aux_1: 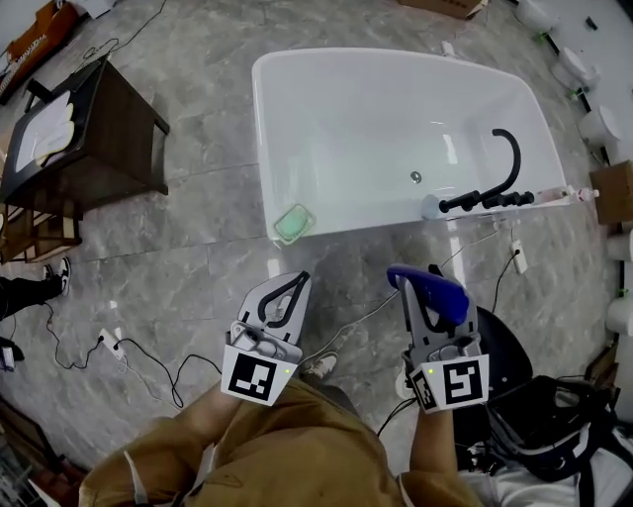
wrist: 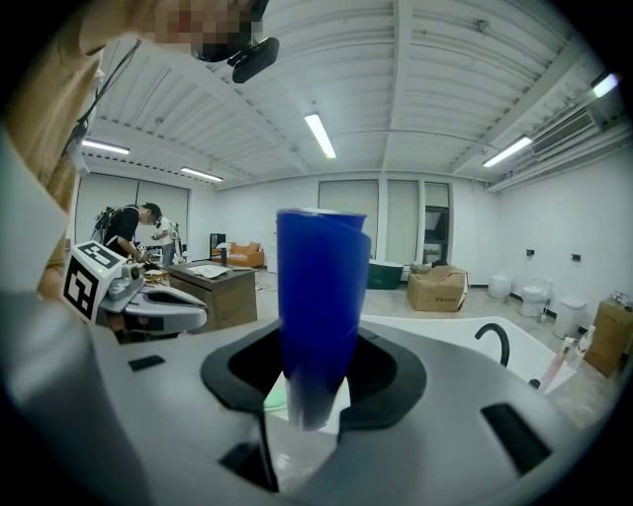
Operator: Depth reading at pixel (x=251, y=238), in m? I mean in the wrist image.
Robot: 4.5
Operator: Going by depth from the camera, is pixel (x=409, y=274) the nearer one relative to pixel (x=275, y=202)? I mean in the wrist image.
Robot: yes
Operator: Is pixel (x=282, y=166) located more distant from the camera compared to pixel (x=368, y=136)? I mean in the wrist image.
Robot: yes
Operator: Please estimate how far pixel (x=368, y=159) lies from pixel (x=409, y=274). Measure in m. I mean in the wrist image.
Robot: 2.7
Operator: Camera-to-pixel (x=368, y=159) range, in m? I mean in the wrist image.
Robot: 3.0
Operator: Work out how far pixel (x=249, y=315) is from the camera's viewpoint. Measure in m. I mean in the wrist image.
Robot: 1.2
